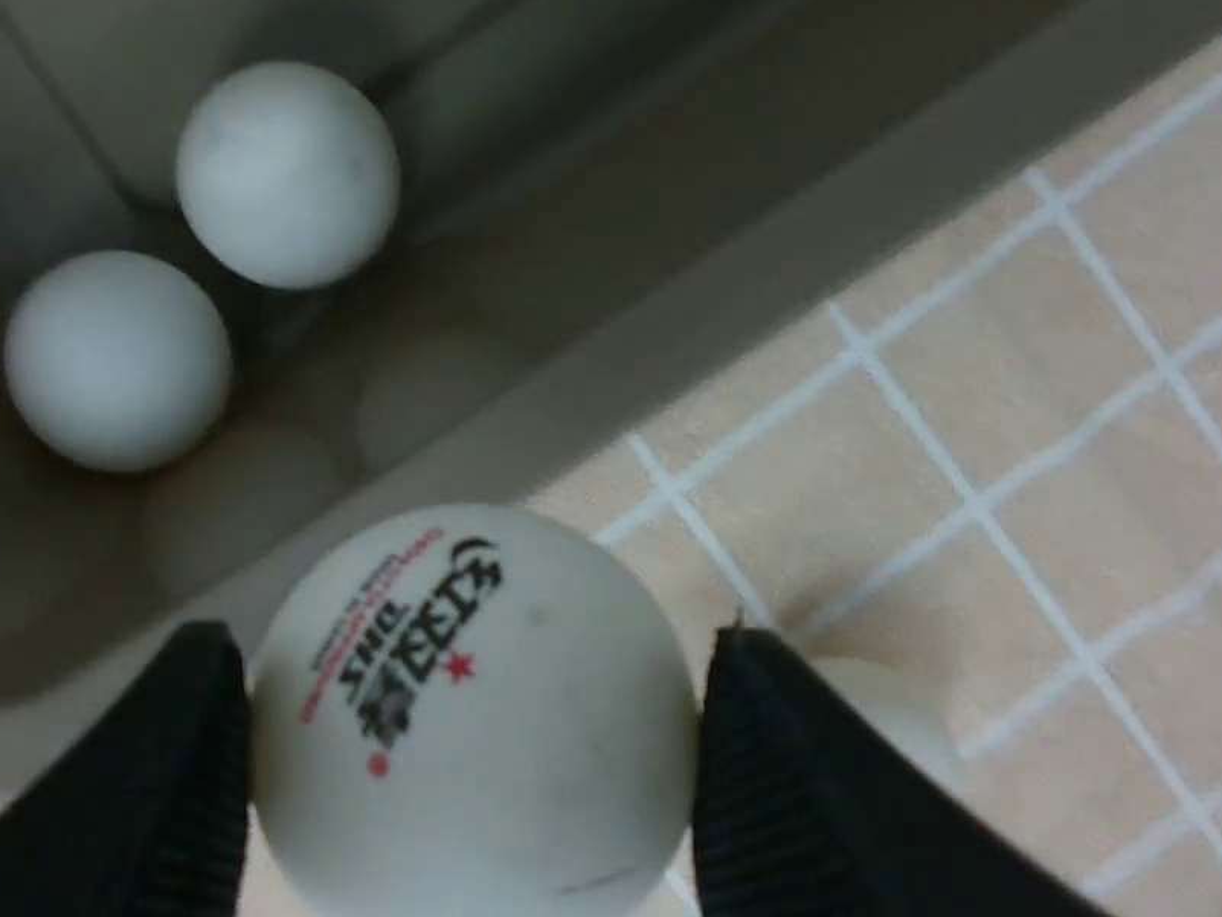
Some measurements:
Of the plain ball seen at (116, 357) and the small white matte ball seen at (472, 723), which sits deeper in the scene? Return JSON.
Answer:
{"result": "plain ball"}
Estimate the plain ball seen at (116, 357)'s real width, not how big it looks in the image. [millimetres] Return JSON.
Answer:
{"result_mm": 40}
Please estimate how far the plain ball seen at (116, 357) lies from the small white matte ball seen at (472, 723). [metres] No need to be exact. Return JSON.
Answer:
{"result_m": 0.15}
